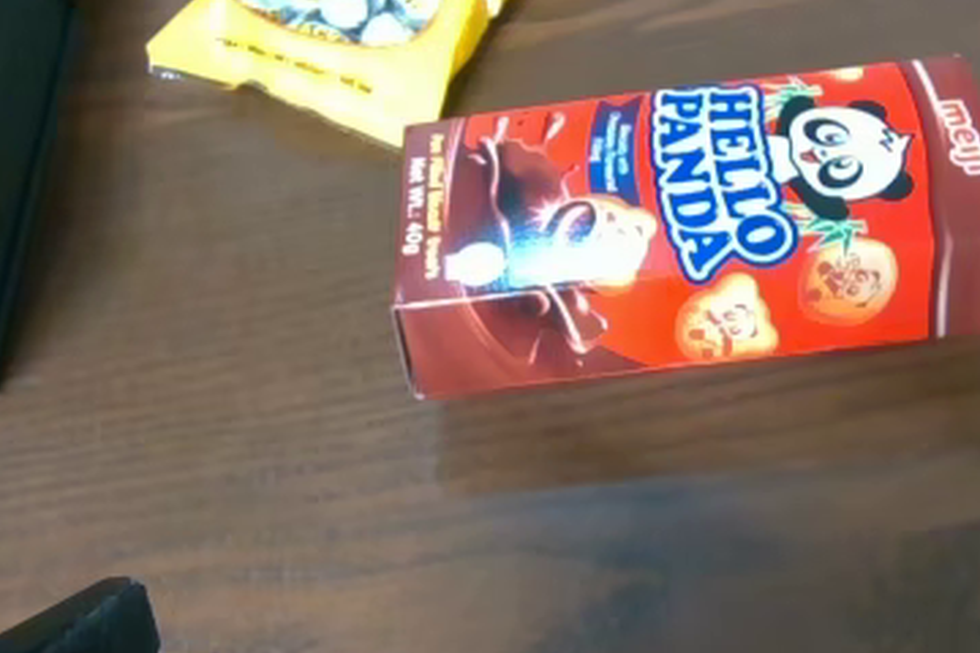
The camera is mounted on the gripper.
With col = 1 - int(2 * x / width), which index would the Hello Panda box located at <739, 219> get, column 0 or column 1? column 0
Which thirds line could the Hello Panda box located at <739, 219> reach without crossing the centre of the frame: right or left? right
